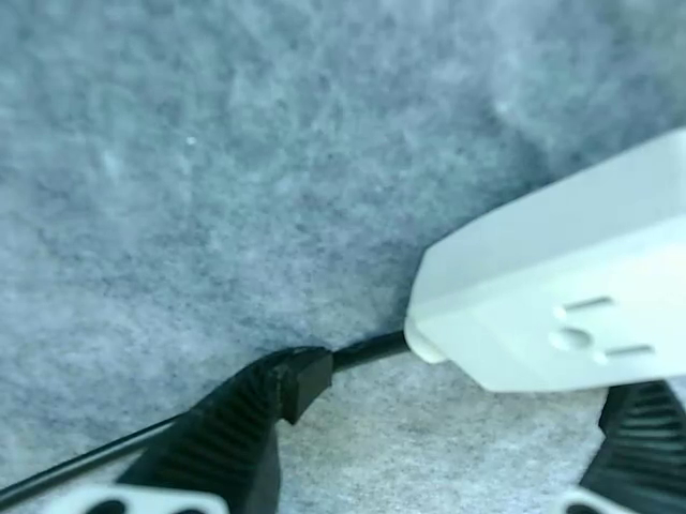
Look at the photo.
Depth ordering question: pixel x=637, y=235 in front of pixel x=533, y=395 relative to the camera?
yes
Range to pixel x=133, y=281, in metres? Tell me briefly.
Its depth is about 0.097 m.
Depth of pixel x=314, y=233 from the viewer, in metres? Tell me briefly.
Somewhere near 0.086 m.
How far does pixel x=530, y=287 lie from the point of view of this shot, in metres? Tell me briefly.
Roughly 0.063 m.
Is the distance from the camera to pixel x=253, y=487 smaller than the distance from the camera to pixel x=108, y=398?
yes
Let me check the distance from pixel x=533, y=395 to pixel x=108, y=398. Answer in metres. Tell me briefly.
Straight line: 0.102 m.
